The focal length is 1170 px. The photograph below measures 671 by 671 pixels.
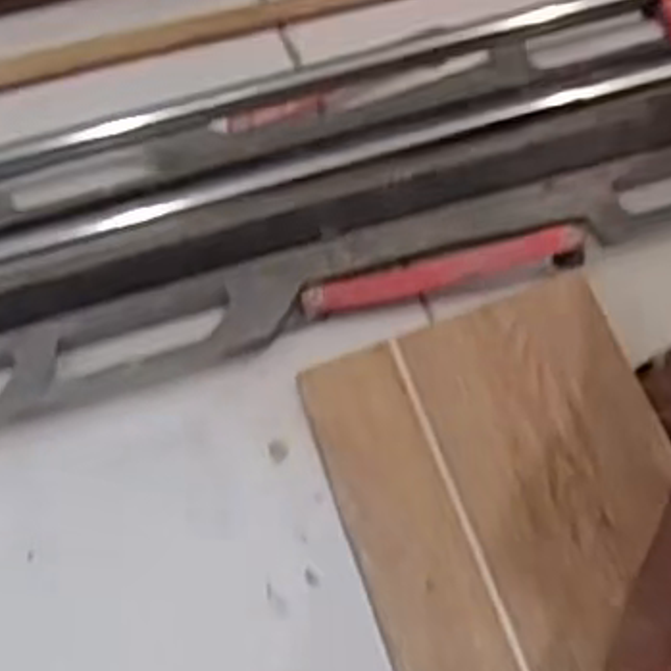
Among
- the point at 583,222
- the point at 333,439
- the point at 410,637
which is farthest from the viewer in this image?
the point at 583,222

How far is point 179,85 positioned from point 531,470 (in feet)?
1.042

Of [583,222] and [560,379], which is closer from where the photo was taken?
[560,379]

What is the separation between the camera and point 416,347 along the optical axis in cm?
57.4

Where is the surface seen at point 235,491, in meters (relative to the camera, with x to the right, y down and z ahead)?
(-0.048, 0.074, 0.557)

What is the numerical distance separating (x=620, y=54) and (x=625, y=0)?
0.065m

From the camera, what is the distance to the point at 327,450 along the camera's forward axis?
56.1 cm

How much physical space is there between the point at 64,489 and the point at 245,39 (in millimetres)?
303

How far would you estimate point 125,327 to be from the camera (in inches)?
23.01

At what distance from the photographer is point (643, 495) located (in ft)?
1.750

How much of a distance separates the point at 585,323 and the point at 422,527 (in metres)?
0.128

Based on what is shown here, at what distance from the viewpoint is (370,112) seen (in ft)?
2.135

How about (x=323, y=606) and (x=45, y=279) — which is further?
(x=45, y=279)

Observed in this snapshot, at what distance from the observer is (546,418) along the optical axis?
1.841 feet

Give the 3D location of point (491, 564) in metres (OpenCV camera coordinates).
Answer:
(0.068, 0.102, 0.532)

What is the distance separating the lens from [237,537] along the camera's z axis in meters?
0.547

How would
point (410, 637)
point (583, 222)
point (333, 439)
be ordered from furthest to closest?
point (583, 222), point (333, 439), point (410, 637)

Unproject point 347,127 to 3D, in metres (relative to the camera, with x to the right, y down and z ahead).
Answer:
(0.006, -0.114, 0.648)

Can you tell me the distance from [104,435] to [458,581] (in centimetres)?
18.0

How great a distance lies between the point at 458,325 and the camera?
57.5 centimetres

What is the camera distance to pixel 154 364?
57.4 centimetres

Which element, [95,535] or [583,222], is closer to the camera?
[95,535]

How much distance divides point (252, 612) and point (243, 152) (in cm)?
24.4
